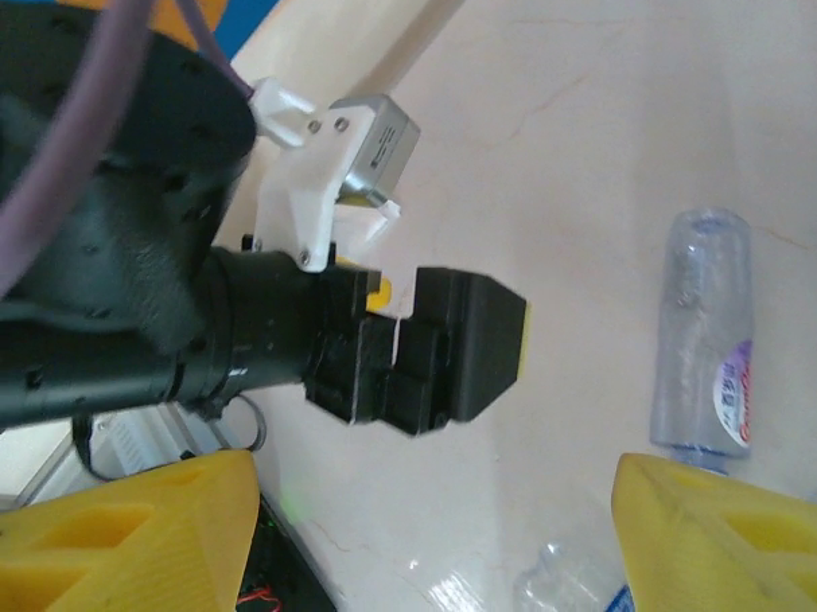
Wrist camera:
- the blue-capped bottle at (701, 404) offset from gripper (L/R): 153 mm right
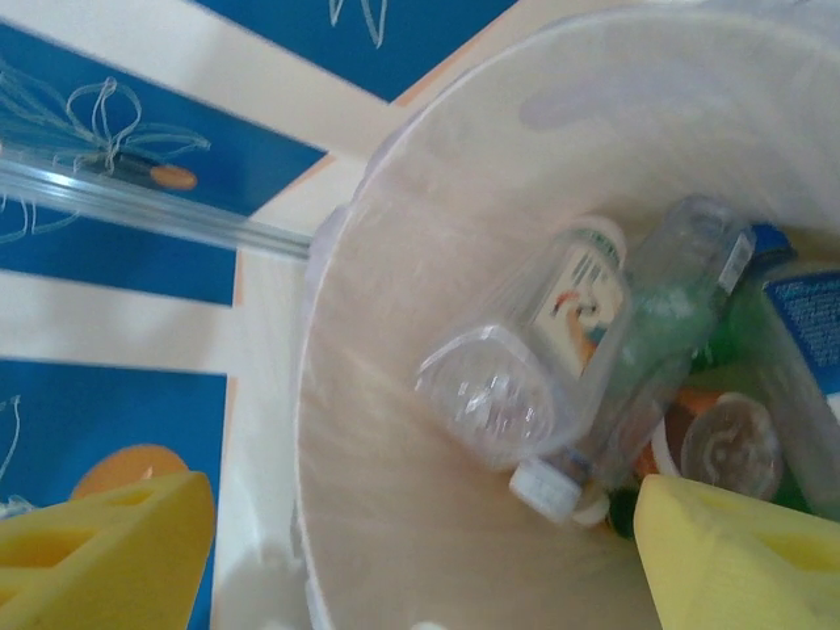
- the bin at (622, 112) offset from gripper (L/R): 80 mm right
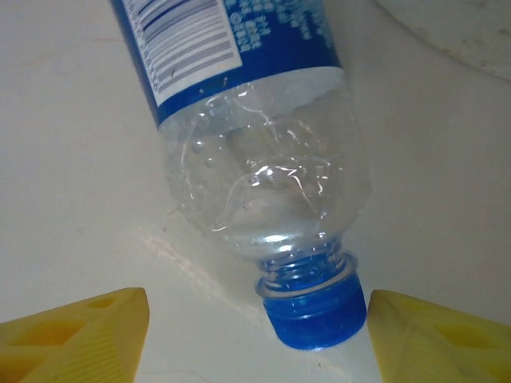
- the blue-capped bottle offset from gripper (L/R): 11 mm left
